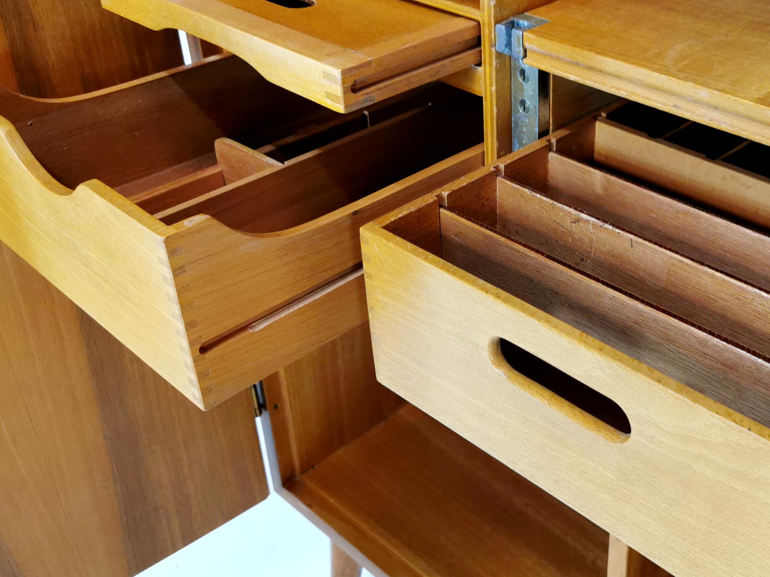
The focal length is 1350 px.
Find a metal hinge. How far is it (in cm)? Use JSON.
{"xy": [523, 82], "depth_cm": 89.0}
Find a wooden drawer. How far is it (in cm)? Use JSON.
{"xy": [678, 358], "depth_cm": 77.0}
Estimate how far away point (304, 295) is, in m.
0.866
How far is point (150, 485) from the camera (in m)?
1.200
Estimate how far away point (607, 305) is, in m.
0.788
